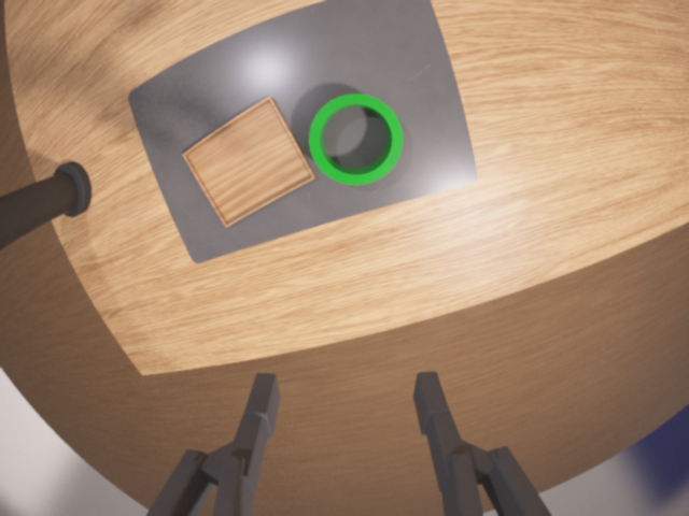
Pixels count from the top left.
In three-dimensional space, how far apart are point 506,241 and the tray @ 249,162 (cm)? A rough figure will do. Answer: about 37 cm
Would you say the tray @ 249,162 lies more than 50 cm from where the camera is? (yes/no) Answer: no
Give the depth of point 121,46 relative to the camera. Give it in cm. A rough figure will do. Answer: about 29 cm
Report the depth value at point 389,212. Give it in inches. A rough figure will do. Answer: about 16 in
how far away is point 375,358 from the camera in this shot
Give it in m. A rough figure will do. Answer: about 1.56 m
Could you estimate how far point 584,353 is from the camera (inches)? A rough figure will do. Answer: about 64 in
